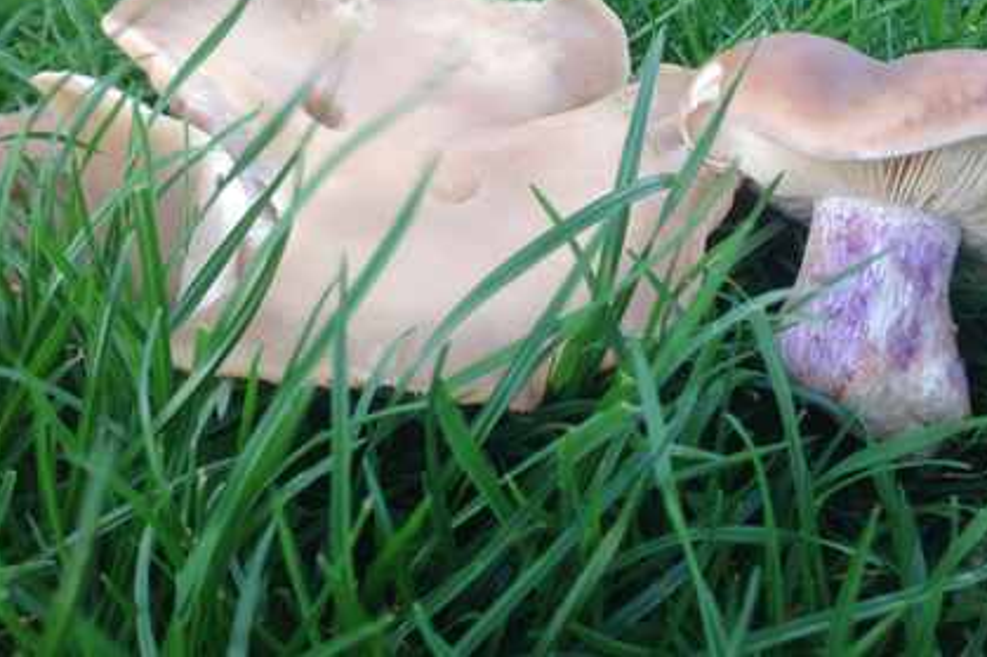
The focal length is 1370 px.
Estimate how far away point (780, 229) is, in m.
0.360
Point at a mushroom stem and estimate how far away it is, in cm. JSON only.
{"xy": [879, 316], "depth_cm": 32.2}
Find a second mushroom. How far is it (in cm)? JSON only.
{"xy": [912, 198], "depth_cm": 32.4}
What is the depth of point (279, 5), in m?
0.377
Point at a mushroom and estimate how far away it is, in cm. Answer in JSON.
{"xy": [420, 111], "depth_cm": 35.3}
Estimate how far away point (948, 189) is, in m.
0.320
